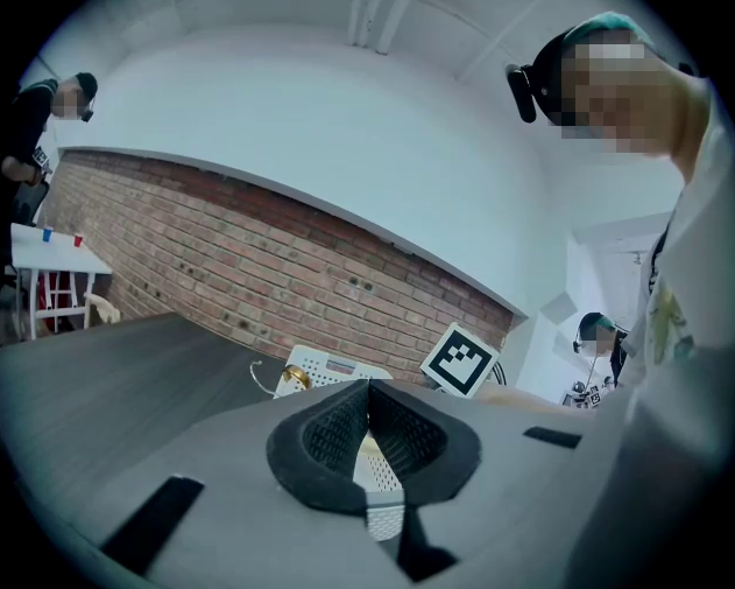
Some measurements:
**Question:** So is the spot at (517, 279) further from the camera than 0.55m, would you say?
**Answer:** yes

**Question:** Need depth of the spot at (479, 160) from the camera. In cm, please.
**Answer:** approx. 79.7cm

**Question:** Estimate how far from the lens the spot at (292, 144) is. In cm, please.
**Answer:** approx. 56.4cm

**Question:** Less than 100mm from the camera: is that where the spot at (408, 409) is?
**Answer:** yes

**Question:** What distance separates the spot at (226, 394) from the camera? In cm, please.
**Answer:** approx. 36.8cm

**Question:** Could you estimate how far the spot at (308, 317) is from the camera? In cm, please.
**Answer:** approx. 73.7cm

